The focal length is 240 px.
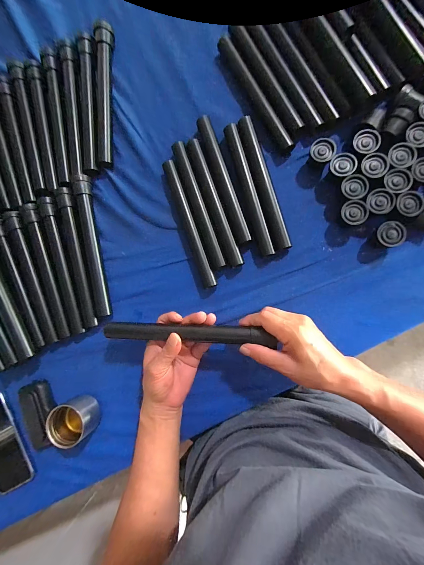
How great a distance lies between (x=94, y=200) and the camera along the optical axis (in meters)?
0.419

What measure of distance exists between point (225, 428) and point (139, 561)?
175 millimetres

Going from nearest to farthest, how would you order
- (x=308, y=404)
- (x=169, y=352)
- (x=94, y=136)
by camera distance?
(x=169, y=352), (x=308, y=404), (x=94, y=136)

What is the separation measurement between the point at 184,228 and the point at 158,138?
17.6cm

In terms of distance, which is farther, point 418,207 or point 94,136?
point 94,136

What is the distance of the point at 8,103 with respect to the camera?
44.1cm

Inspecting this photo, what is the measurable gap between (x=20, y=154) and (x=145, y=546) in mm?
641

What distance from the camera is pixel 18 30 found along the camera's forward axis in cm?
46.9

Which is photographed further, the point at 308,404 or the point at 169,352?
the point at 308,404

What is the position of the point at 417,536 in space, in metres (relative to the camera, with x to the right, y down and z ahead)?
(0.153, 0.190, 0.177)

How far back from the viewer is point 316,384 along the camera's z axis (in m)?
0.283

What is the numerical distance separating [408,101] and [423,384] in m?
1.047

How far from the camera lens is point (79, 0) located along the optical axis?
45.2 centimetres

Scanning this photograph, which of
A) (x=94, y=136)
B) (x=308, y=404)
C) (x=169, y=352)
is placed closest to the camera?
(x=169, y=352)

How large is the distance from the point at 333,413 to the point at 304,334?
167 mm

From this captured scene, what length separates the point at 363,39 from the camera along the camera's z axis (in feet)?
1.173

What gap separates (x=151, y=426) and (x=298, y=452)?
0.200m

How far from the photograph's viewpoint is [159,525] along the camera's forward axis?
1.005ft

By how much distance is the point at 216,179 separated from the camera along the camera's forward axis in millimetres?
384

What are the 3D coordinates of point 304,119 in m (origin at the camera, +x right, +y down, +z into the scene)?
(0.143, -0.253, 0.368)

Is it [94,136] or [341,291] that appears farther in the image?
[94,136]

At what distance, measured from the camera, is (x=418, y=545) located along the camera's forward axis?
0.166m

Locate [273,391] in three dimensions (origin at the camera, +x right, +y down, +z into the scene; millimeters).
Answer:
(99, 177, 385)
